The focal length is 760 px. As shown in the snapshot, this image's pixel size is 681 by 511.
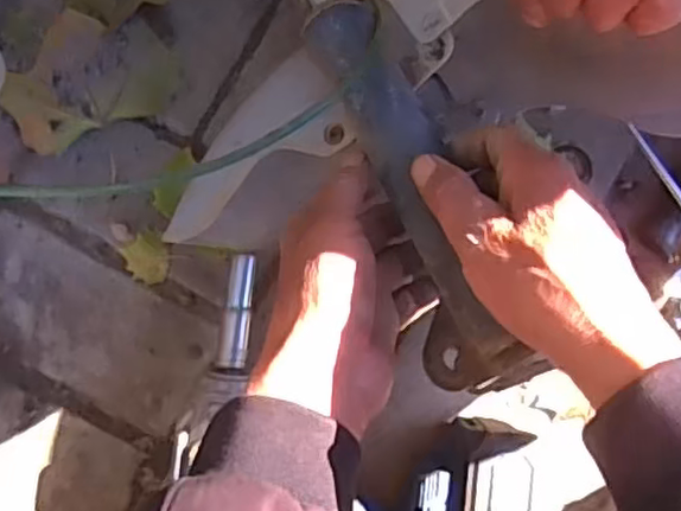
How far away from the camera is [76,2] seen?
563 mm

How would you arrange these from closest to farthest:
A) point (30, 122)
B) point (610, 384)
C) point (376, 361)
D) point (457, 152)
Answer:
point (610, 384), point (376, 361), point (457, 152), point (30, 122)

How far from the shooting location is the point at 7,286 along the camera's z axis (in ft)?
1.839

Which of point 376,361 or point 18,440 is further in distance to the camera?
point 18,440

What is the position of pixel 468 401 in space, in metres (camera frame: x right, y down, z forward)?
(0.093, 0.105, 0.563)

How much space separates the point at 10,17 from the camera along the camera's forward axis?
57.2cm

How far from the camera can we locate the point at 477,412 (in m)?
0.559

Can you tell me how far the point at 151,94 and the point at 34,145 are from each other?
0.089m

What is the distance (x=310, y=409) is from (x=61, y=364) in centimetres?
30.8

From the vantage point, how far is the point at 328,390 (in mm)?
323

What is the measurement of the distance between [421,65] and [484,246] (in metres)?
0.140

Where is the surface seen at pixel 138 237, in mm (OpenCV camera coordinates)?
(-146, -14, 559)

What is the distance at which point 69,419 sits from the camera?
22.07 inches

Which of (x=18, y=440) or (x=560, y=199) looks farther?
(x=18, y=440)

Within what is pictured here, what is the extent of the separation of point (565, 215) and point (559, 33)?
0.624 ft

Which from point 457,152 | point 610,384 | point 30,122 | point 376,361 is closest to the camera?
point 610,384

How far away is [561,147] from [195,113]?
0.919 feet

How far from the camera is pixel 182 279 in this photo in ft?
1.845

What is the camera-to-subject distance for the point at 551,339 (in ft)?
0.944

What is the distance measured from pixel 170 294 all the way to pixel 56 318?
0.083 meters

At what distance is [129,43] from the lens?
55.8 cm

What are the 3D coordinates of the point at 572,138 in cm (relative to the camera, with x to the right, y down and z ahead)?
(17.9, -9.1, 57.7)

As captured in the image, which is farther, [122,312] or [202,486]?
[122,312]
